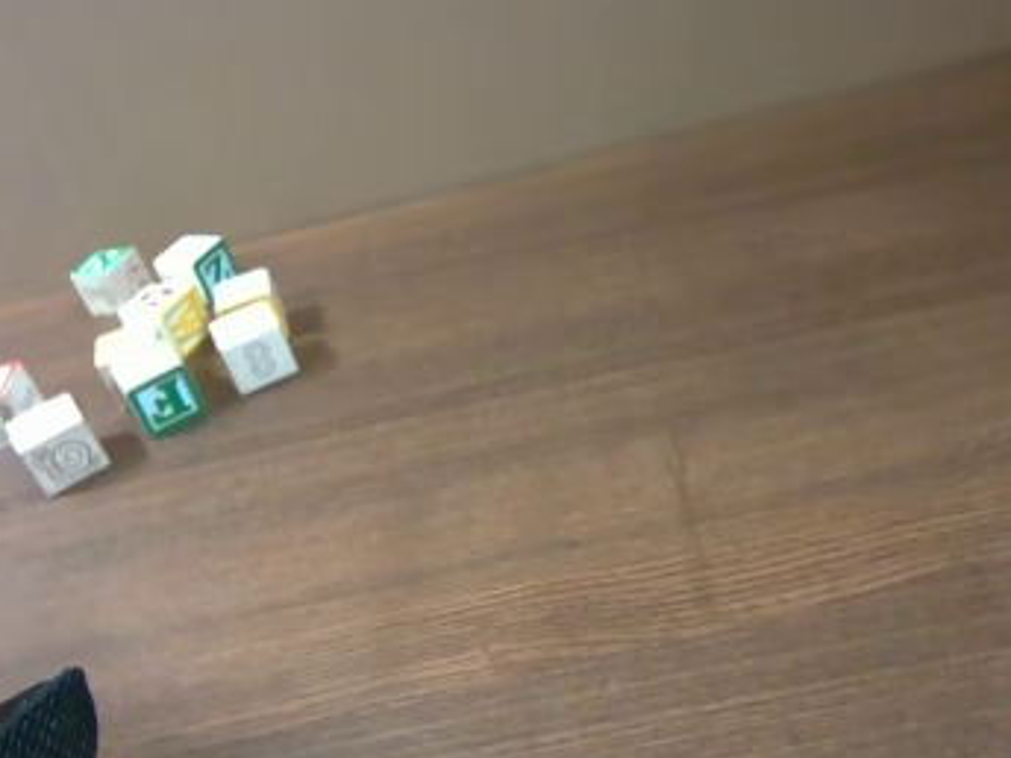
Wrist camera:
<question>If the pale wooden cube located at <51, 439> were nudged away from the picture's centre line, which way would it travel, left or right?</question>
<answer>Left</answer>
<question>Does the pale wooden cube located at <51, 439> fall inside the right half of the frame?</question>
<answer>No</answer>
